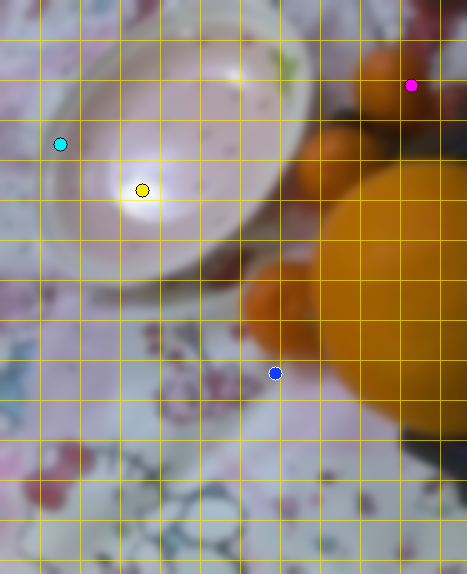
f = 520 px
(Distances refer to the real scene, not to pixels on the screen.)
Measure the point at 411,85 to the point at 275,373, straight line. ~0.153 metres
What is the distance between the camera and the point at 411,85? Close to 0.229 metres.
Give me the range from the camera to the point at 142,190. Maybe 0.318 metres.
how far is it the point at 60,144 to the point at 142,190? The distance is about 0.080 metres.
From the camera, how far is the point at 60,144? About 0.342 metres from the camera.
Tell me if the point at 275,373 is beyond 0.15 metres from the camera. yes
